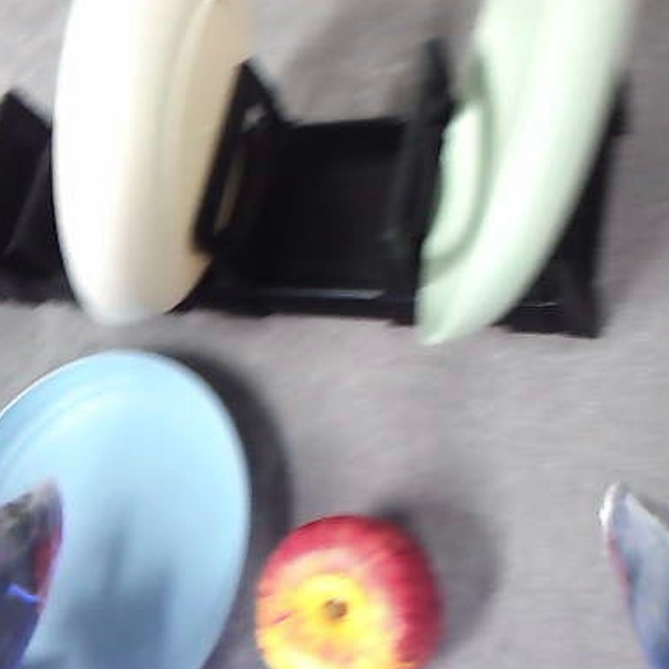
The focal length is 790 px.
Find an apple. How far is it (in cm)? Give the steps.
Position in the image: (347, 594)
Edges: (256, 609), (438, 609)
Size in the image = 438 − 256 = 182 px
Actual size ≈ 7.5 cm
Distance = focal length × actual size / size in the image = 790 × 7.5 / 182 = 32.6 cm
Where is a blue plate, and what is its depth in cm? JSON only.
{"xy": [137, 443], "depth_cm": 42.9}
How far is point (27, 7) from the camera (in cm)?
64.4
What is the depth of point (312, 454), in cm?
38.8
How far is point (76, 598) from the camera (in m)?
0.416
